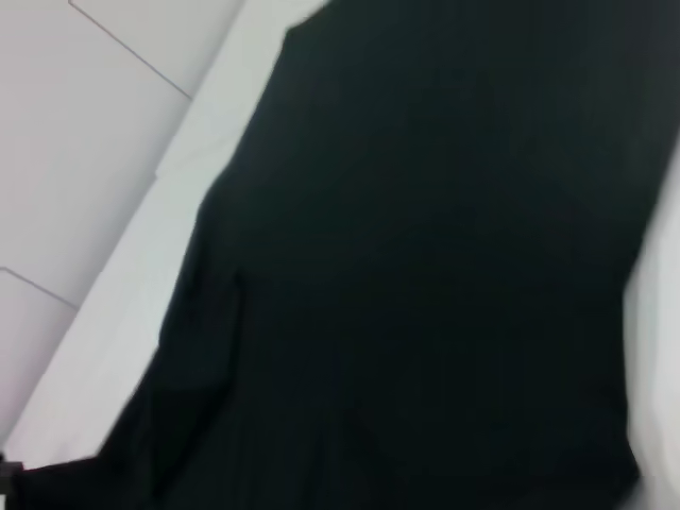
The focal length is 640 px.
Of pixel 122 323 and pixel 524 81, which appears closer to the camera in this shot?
pixel 524 81

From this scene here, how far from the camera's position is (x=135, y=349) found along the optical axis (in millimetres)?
660

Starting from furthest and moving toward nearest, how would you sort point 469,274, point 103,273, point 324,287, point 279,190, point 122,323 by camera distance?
1. point 103,273
2. point 122,323
3. point 279,190
4. point 324,287
5. point 469,274

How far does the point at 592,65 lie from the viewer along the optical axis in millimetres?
369

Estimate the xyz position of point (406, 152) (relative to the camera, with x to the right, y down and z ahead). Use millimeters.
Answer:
(43, -74, 459)

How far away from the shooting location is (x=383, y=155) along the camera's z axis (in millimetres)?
482

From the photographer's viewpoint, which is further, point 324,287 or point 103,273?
point 103,273

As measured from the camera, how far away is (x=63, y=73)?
992mm

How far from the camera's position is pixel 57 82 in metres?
0.987

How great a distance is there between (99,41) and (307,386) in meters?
0.838

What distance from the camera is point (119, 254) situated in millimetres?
912

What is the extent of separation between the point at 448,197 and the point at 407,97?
0.137 m

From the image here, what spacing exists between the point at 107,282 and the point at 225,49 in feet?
1.525

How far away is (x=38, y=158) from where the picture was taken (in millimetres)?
962

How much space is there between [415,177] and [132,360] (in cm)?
37.4

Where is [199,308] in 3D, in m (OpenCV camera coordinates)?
(-0.133, 0.047, 0.584)

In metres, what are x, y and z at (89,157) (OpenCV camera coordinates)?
(-0.399, -0.154, 1.010)

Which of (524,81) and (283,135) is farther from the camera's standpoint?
(283,135)

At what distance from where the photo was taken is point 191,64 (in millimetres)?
1136

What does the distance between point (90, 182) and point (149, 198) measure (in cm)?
11.7

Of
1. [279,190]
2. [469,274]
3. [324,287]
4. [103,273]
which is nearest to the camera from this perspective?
[469,274]

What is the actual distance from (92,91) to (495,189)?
2.746 ft

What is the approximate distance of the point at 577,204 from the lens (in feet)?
1.090
